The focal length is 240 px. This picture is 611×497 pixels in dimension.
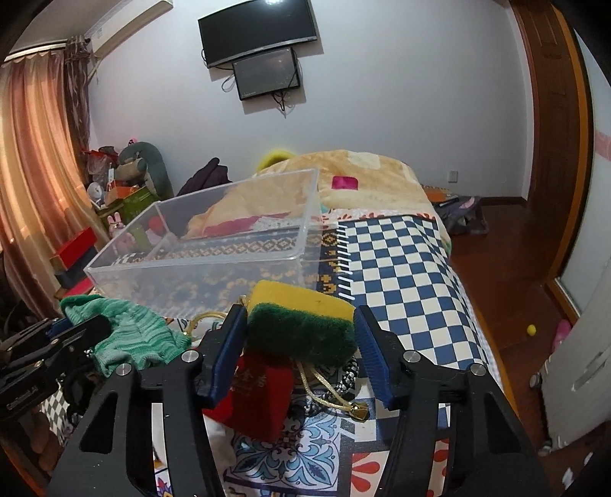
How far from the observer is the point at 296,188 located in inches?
10.71

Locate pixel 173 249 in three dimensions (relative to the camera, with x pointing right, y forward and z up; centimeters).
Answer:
(-19.5, 33.5, 0.7)

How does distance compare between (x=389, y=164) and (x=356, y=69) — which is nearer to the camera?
(x=389, y=164)

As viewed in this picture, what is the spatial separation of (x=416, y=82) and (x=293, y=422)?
1756mm

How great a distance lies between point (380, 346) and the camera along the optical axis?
0.270 feet

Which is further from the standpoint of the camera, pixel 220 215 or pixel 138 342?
pixel 220 215

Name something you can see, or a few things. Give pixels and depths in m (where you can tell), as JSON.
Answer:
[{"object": "wooden floor", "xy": [508, 267]}, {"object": "red pouch", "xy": [259, 397], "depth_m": 0.103}, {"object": "yellow-and-green sponge", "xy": [301, 317], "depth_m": 0.112}]

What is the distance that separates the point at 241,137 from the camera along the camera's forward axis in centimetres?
146.3

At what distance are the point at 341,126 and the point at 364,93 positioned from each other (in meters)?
0.289

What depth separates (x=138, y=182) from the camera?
148.6 cm

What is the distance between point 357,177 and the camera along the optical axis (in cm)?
73.4

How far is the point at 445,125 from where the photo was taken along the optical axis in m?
1.238

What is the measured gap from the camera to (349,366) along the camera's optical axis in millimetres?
143

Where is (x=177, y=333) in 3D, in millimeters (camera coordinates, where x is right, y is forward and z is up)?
(-95, 161, -63)

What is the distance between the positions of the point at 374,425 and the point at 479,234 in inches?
63.07

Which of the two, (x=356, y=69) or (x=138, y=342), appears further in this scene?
(x=356, y=69)

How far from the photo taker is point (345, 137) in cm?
140.6

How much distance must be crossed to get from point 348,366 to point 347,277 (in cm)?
9.0
